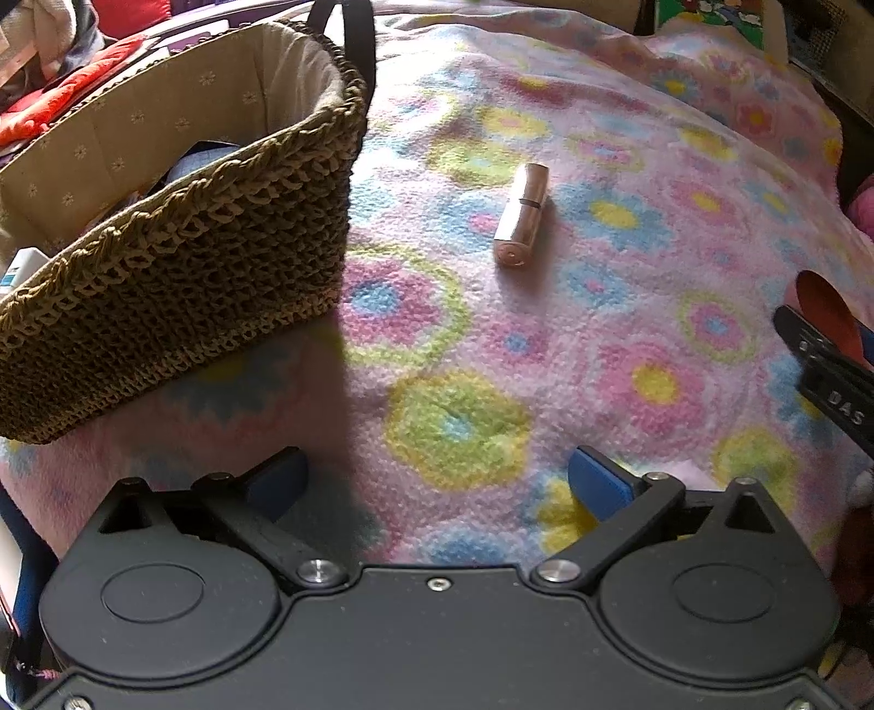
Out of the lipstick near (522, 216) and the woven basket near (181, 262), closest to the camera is the woven basket.
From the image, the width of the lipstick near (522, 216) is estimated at 19 mm.
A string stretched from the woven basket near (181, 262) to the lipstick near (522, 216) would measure 153 mm.
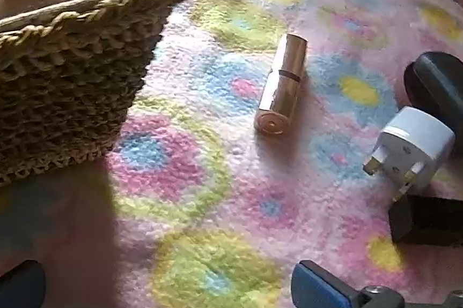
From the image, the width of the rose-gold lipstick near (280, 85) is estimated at 19 mm.
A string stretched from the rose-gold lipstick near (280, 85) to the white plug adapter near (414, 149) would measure 79 mm.
